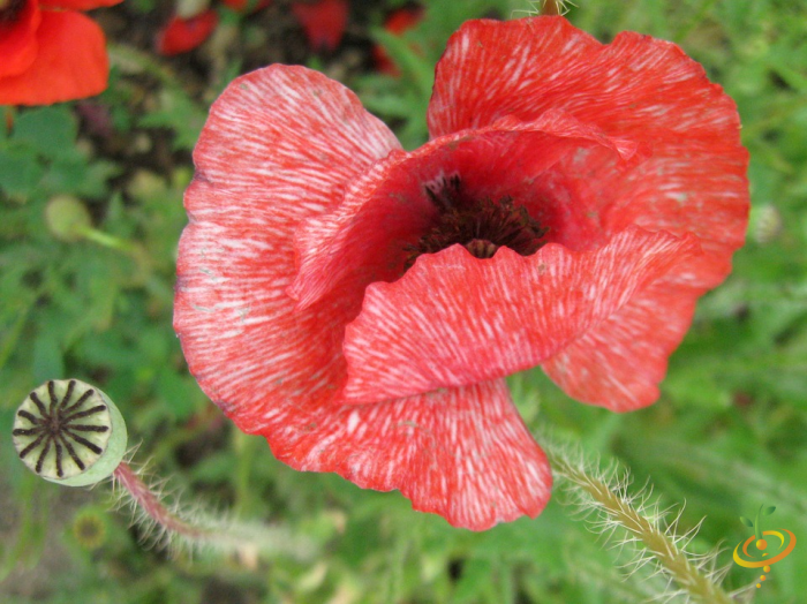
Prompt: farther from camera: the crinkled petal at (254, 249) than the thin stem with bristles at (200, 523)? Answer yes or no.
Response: No.

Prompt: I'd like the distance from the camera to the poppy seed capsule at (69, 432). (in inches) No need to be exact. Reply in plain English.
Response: From the lens, the poppy seed capsule at (69, 432) is about 5 in away.

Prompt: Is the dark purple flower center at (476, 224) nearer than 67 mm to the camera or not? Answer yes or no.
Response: No.

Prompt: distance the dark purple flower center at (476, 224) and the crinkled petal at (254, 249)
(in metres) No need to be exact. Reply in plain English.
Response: The actual distance between the dark purple flower center at (476, 224) and the crinkled petal at (254, 249) is close to 0.03 m.

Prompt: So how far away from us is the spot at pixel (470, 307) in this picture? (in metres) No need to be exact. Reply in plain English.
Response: From the viewpoint of this photo, the spot at pixel (470, 307) is 0.11 m away.

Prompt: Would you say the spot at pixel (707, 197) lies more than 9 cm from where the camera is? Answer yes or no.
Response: Yes.

